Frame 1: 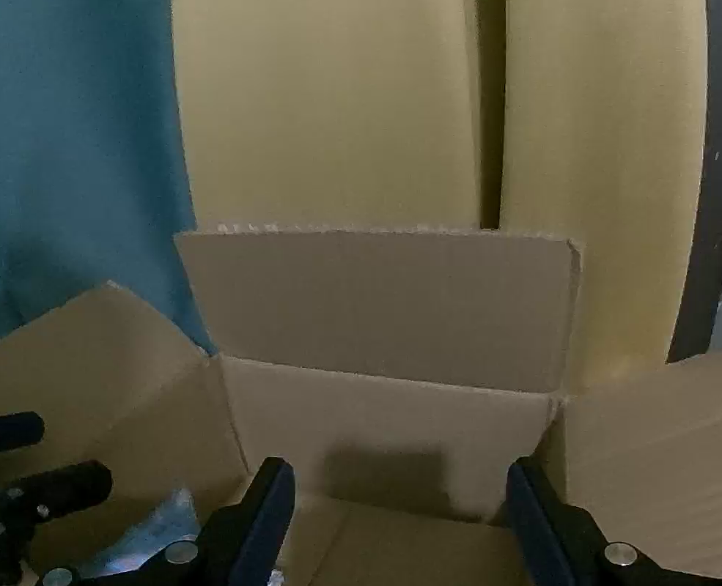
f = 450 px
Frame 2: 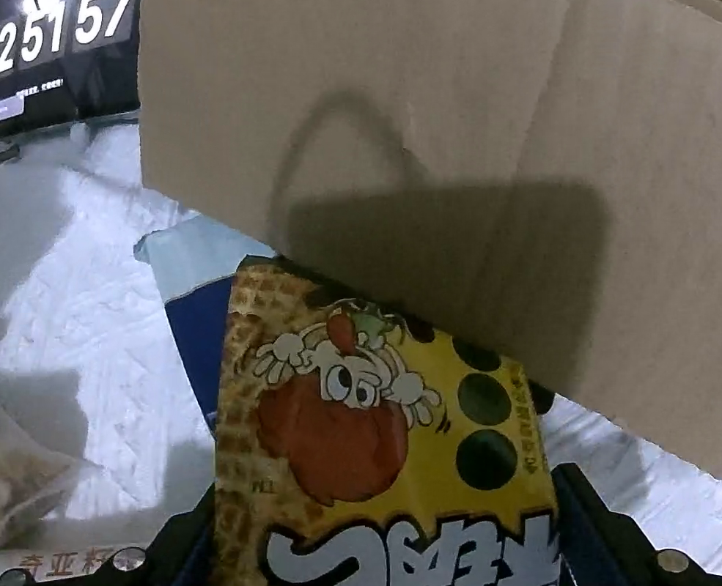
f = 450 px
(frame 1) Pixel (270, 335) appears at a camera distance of 32.3 cm.
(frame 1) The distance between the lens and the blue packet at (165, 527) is 25.7 cm.
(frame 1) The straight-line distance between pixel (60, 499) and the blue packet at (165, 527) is 15.4 cm.
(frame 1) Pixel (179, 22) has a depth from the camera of 23.5 cm.
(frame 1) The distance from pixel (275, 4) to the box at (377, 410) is 27.2 cm.
